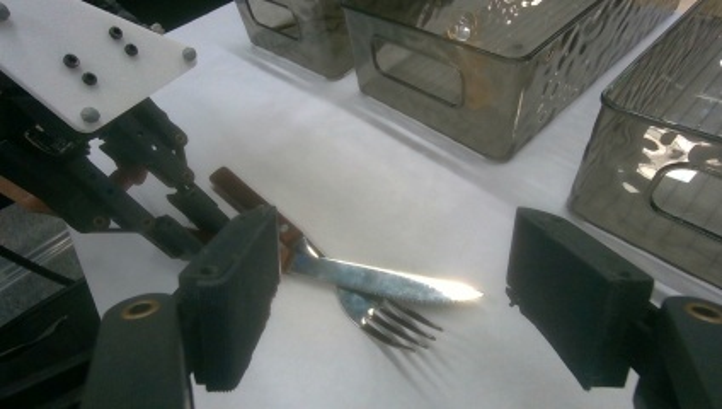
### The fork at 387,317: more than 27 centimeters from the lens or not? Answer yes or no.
No.

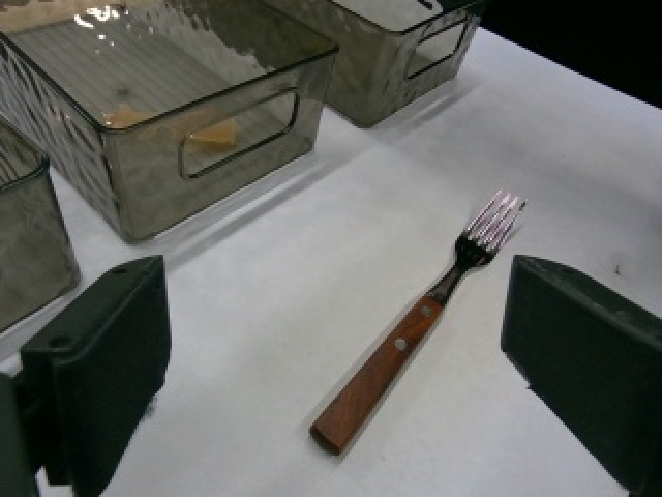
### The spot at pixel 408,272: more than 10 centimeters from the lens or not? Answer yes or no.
Yes.

